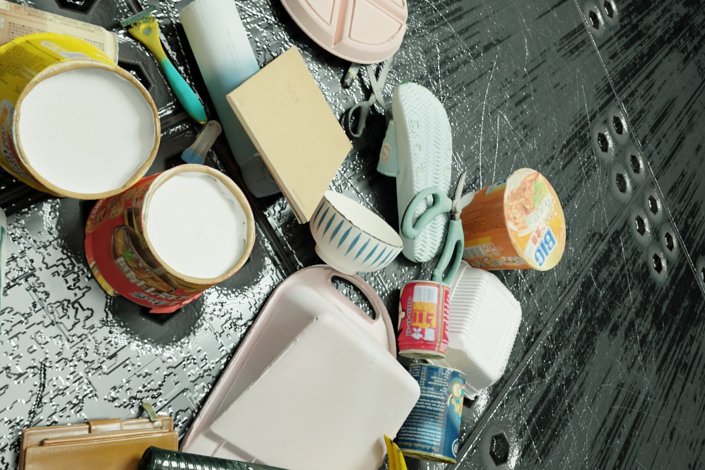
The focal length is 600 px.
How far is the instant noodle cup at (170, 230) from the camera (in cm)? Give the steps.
Edges: (94, 277), (247, 200)
Actual size across the line of sight ~ 16.1 cm
Size in pixels = sqrt((247 - 94)**2 + (277 - 200)**2) = 171 px
Depth = focal length * actual size / size in pixels = 600 * 16.1 / 171 = 56.5 cm
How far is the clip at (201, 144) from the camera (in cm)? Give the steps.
Edges: (219, 123), (187, 163)
Actual size across the line of sight ~ 5.6 cm
Size in pixels = sqrt((219 - 187)**2 + (163 - 123)**2) = 51 px
Depth = focal length * actual size / size in pixels = 600 * 5.6 / 51 = 65.9 cm
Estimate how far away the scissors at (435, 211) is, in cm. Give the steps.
Edges: (465, 171), (442, 282)
Actual size across the line of sight ~ 15.5 cm
Size in pixels = sqrt((465 - 442)**2 + (282 - 171)**2) = 113 px
Depth = focal length * actual size / size in pixels = 600 * 15.5 / 113 = 82.3 cm
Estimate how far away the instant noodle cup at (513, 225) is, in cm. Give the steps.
Edges: (461, 219), (565, 219)
Actual size across the line of sight ~ 15.6 cm
Size in pixels = 565 - 461 = 104 px
Depth = focal length * actual size / size in pixels = 600 * 15.6 / 104 = 90.0 cm
